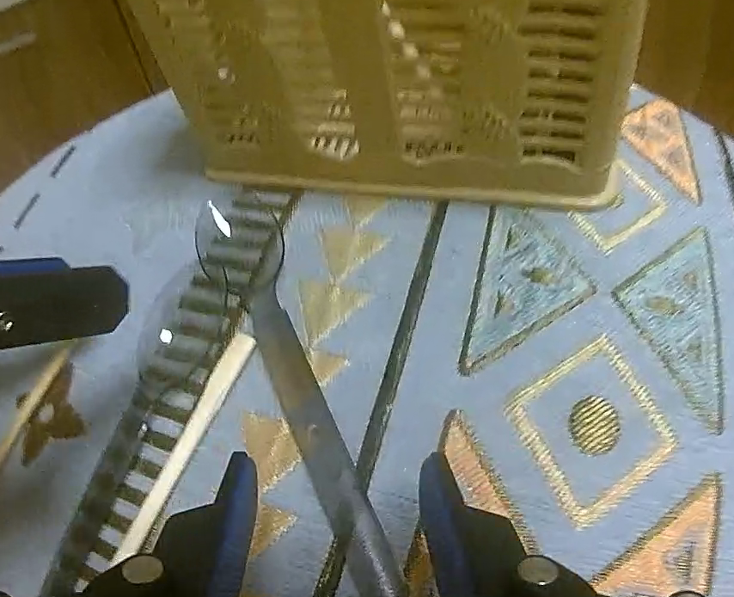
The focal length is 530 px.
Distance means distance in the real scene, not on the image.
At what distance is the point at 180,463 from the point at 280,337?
55 millimetres

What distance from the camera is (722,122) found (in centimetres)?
35.0

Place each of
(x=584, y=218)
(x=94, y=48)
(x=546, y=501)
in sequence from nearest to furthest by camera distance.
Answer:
(x=546, y=501), (x=584, y=218), (x=94, y=48)

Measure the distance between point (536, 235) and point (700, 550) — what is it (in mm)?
125

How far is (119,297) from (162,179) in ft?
0.43

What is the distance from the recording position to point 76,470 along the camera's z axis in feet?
0.53

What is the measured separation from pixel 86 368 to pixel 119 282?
0.07m

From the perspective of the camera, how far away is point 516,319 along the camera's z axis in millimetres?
173

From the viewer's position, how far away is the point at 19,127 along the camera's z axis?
52.9 centimetres

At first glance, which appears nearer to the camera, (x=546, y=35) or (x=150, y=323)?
(x=546, y=35)

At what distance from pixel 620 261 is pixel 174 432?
0.556 feet

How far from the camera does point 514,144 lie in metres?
0.18

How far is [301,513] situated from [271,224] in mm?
118

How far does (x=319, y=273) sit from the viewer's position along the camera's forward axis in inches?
7.73

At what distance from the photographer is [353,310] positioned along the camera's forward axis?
0.604 ft

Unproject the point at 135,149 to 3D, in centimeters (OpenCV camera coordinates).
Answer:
(-12.9, -8.7, 27.1)

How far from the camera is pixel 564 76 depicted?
154 millimetres

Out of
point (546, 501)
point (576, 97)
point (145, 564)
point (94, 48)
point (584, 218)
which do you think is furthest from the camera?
point (94, 48)

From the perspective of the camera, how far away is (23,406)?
182mm

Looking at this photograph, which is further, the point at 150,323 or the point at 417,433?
the point at 150,323

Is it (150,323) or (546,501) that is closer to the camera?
(546,501)

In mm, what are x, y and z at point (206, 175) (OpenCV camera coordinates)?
(-75, -59, 238)

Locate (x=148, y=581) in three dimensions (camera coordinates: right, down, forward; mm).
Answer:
(-34, 44, 69)
